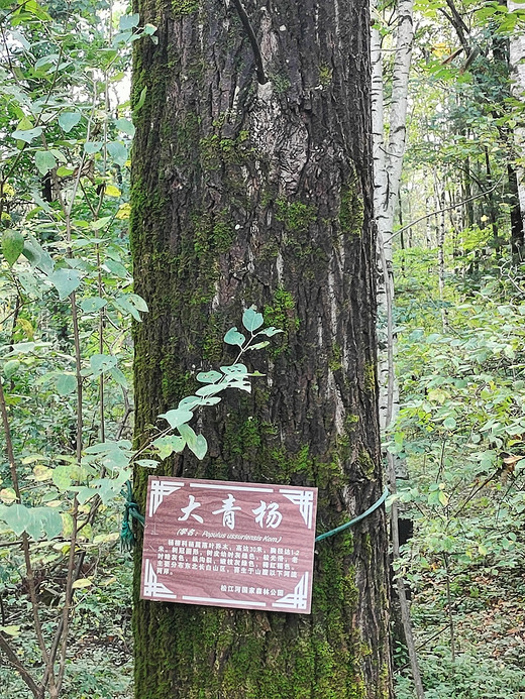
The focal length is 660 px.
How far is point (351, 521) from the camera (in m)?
1.37
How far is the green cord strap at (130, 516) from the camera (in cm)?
146.8
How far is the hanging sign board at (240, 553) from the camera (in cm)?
133.5
